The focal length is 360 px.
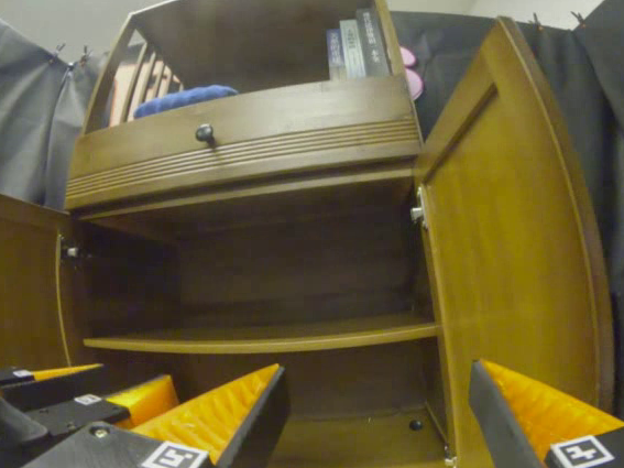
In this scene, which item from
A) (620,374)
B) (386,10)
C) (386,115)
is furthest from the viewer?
(620,374)

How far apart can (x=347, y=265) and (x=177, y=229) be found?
36.5cm

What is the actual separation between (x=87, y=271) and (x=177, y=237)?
292 millimetres

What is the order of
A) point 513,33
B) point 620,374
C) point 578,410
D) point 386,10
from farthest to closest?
point 620,374, point 386,10, point 513,33, point 578,410

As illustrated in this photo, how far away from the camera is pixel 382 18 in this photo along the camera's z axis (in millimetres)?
523

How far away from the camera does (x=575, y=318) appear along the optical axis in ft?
0.41

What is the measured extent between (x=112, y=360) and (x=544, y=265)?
0.64m

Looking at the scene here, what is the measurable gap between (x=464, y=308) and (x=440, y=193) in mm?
133

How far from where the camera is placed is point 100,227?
1.785ft

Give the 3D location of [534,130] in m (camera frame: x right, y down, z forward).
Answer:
(0.108, -0.059, 0.142)

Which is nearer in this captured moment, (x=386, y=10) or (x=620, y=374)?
(x=386, y=10)

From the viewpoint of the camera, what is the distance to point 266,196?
47.1cm

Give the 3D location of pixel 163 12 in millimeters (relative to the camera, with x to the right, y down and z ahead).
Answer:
(-389, -581, 639)

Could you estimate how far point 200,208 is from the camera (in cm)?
50.7

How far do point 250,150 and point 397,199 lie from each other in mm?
269

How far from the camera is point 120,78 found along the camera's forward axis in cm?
69.0

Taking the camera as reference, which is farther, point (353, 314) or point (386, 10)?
point (353, 314)

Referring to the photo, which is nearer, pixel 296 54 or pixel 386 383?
pixel 386 383

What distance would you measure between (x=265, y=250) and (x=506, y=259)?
2.022 feet

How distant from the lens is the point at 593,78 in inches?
31.36

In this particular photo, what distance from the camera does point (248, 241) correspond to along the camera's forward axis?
77.9 centimetres

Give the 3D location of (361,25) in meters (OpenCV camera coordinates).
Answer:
(0.081, -0.479, 0.599)

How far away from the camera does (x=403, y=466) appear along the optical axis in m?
0.47
